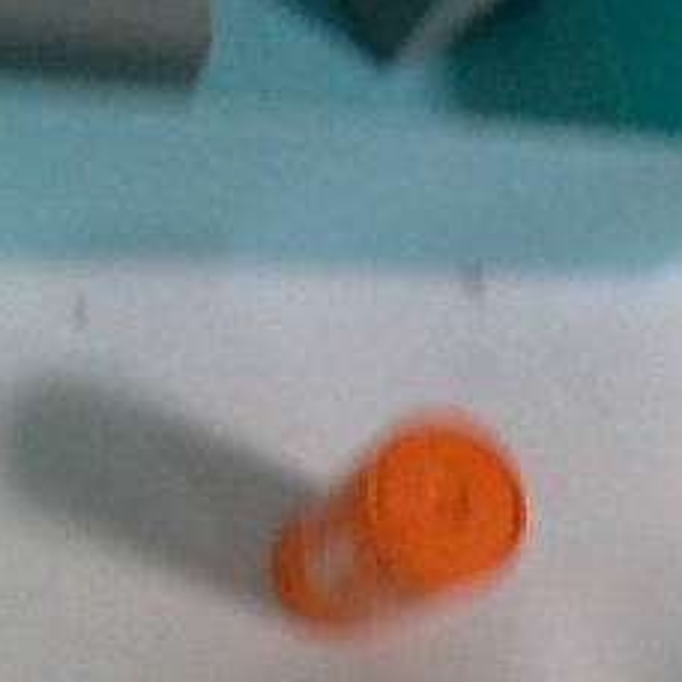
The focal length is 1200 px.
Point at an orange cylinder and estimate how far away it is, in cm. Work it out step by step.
Pixel: (426, 515)
Edge pixels: (350, 475), (450, 595)
Size in pixels = sqrt((450 - 350)^2 + (595 - 475)^2) = 156 px
Real size ≈ 3.5 cm
Depth = focal length * real size / size in pixels = 1200 * 3.5 / 156 = 26.9 cm
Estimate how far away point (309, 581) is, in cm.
31.8
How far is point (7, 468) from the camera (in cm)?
33.1
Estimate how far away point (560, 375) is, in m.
0.40
